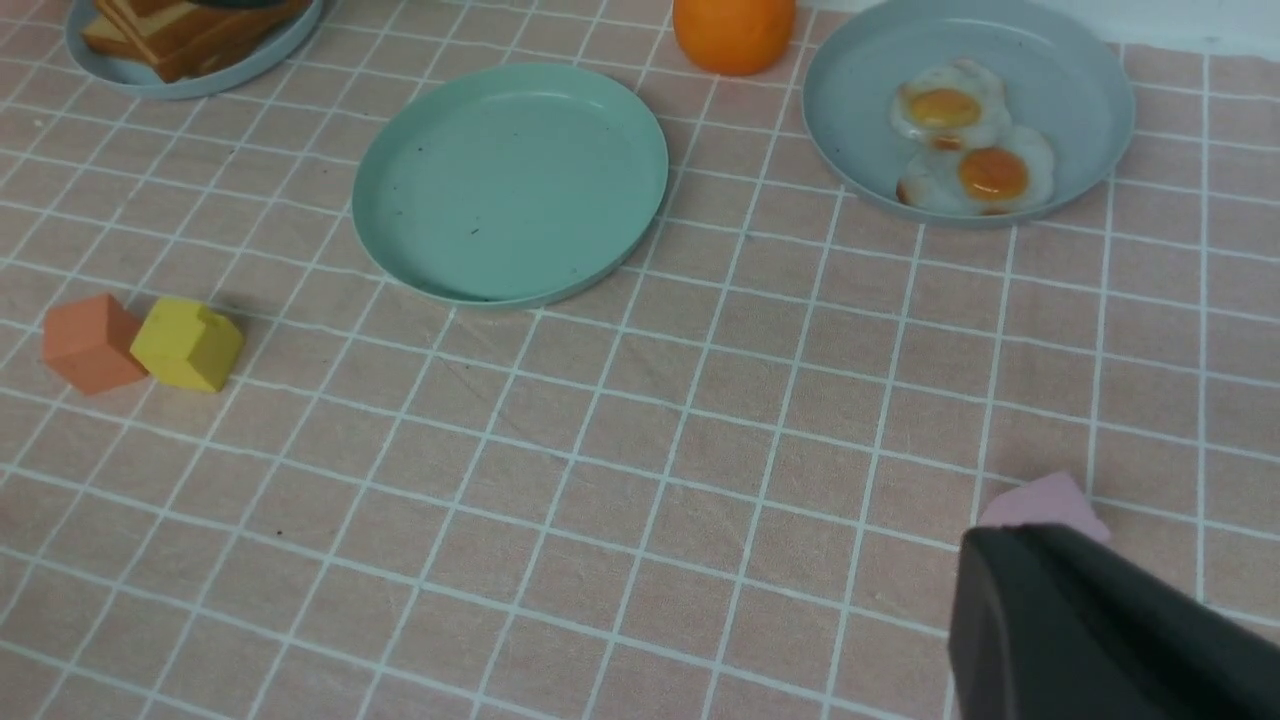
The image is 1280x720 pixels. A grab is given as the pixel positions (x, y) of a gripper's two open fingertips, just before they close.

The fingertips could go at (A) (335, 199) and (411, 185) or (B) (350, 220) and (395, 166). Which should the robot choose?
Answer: A

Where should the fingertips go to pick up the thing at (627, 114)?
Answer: [[533, 115], [568, 59]]

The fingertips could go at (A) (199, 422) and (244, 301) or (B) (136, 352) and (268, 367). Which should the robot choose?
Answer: A

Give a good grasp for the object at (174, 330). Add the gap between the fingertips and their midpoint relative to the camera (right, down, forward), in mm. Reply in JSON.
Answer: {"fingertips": [[161, 417], [234, 302]], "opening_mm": 76, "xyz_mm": [-251, -10, 498]}

